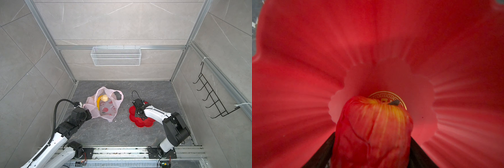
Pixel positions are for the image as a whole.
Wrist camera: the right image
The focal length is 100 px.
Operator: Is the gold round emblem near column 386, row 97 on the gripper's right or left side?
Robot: right
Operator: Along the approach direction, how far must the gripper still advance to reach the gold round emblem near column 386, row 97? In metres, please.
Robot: approximately 0.035 metres
